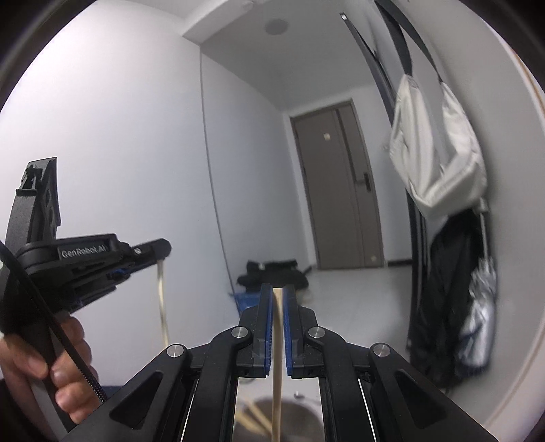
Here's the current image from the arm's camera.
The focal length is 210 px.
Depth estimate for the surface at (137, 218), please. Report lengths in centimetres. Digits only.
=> 88.4
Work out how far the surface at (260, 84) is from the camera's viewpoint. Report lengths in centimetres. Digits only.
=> 206.1
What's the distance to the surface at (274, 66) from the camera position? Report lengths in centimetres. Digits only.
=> 225.8
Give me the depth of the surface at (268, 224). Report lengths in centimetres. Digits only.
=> 190.6
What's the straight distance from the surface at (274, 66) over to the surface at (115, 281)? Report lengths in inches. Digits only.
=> 127.5
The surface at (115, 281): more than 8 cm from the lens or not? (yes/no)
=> yes
